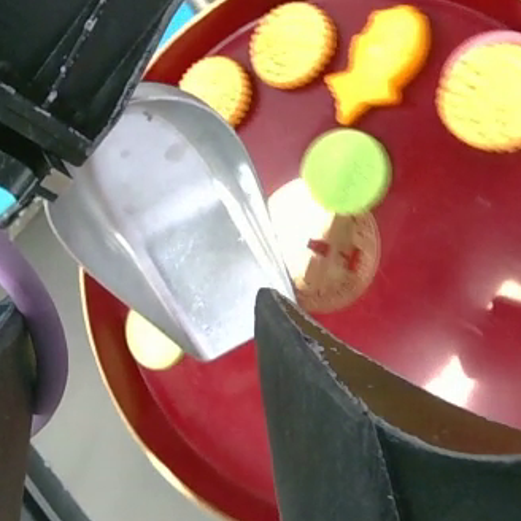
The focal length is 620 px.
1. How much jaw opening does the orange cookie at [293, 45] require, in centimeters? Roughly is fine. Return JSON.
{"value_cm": 5}
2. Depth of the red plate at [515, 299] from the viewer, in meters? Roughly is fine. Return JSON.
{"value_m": 0.27}
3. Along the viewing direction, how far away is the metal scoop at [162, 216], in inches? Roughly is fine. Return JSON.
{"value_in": 10}
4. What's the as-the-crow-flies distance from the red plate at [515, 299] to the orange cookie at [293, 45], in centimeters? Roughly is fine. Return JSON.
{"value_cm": 17}
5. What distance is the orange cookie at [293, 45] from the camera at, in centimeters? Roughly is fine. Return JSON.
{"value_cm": 33}
